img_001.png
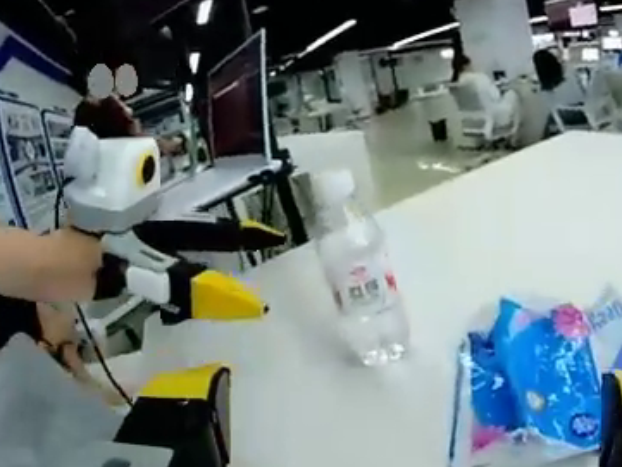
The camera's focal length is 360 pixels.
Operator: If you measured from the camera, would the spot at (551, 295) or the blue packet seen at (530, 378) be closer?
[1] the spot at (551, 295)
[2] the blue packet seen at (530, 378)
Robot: [2]
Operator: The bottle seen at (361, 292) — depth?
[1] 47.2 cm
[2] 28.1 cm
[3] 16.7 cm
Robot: [2]
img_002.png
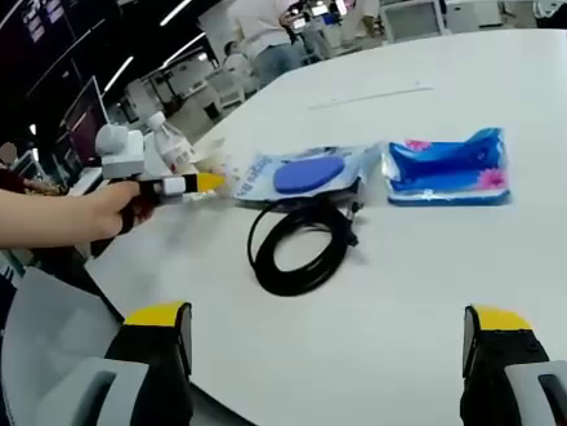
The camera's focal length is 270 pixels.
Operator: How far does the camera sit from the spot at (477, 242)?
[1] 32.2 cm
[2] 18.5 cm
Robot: [2]
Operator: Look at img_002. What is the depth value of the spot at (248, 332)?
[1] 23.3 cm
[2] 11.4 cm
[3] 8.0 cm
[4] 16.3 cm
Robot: [1]
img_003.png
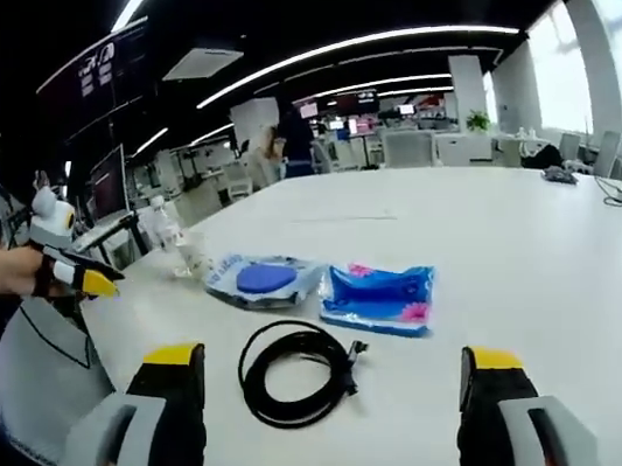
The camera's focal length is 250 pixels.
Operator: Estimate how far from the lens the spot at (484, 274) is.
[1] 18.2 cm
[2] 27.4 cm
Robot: [2]
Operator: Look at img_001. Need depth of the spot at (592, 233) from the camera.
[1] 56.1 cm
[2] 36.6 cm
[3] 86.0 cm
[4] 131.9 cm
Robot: [2]
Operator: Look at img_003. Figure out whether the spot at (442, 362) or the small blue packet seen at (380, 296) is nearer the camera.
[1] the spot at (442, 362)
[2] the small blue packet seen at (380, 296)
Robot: [1]
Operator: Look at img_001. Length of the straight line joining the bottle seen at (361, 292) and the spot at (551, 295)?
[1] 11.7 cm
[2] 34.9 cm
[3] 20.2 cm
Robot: [3]
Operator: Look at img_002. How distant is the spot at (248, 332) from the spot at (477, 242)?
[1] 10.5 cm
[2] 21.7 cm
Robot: [2]
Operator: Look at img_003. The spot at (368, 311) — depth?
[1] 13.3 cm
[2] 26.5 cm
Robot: [2]
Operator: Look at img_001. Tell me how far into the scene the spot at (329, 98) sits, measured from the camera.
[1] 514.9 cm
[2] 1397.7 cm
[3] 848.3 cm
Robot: [1]
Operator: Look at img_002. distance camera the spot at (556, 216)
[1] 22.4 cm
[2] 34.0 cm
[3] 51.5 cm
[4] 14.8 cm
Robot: [4]
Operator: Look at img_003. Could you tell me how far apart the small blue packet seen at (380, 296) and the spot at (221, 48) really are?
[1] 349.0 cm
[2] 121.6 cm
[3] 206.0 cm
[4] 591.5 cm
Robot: [1]
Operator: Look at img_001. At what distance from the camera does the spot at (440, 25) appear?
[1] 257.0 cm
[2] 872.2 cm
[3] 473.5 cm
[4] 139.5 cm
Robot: [3]
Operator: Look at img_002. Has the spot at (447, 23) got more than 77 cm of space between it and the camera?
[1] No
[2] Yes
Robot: [2]
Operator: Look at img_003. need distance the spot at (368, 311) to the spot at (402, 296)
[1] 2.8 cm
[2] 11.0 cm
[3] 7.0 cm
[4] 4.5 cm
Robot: [4]
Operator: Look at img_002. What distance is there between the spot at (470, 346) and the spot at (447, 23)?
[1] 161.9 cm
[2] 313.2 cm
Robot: [2]
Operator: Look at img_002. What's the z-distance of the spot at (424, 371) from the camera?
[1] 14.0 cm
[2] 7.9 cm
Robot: [1]
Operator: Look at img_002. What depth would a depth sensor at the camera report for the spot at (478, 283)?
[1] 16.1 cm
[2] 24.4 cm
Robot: [1]
